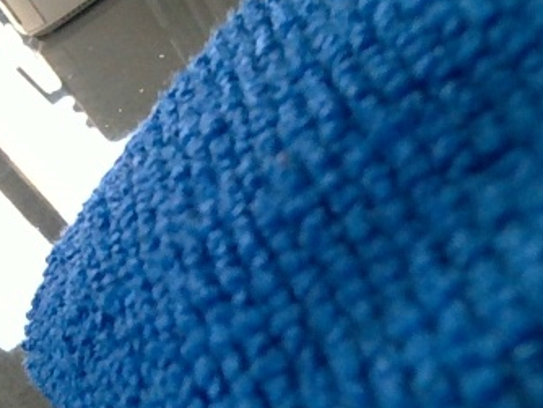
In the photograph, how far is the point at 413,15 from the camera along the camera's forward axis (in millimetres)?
70

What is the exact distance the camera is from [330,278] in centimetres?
6.3

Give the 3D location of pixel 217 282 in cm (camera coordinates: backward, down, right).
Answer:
(-6.9, 0.8, -0.6)

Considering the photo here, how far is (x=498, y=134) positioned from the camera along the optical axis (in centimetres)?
6.2

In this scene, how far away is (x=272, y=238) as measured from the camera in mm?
67

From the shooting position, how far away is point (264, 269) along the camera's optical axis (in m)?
0.066

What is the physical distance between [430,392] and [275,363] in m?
0.015

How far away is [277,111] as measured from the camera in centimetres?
7.4

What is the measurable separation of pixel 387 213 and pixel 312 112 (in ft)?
0.049

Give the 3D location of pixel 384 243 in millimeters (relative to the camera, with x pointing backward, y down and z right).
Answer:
(-63, 4, 11)

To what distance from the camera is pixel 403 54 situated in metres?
0.068

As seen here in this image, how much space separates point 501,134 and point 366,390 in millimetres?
27

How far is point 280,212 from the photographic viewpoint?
6.8 centimetres

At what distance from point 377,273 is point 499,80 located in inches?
0.86

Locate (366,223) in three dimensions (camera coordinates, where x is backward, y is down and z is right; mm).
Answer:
(-64, 2, 9)

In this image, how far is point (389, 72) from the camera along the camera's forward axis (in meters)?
0.069

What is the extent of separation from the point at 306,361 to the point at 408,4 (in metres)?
0.039
